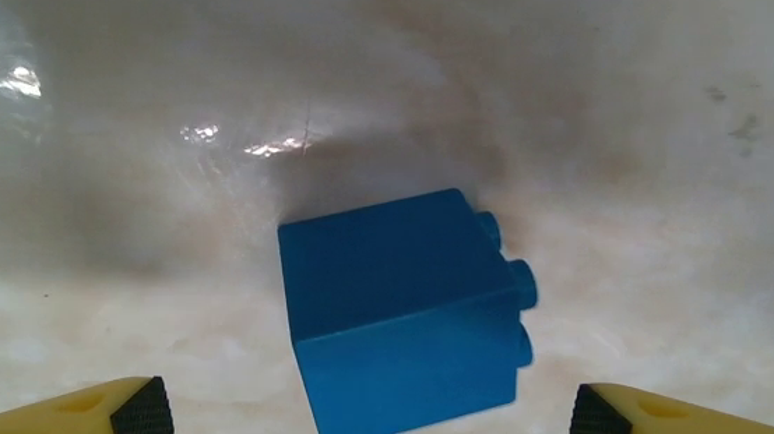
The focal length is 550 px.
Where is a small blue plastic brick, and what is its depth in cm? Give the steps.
Pixel: (405, 299)
Endpoints: (292, 341), (534, 280)
Apparent size = sqrt((534 - 292)^2 + (341 - 280)^2) = 250 px
Real size: about 4.3 cm
Distance from the camera = focal length * real size / apparent size = 550 * 4.3 / 250 = 9.5 cm
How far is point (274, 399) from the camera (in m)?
0.139
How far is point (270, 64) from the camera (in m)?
0.093
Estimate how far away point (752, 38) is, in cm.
10.9
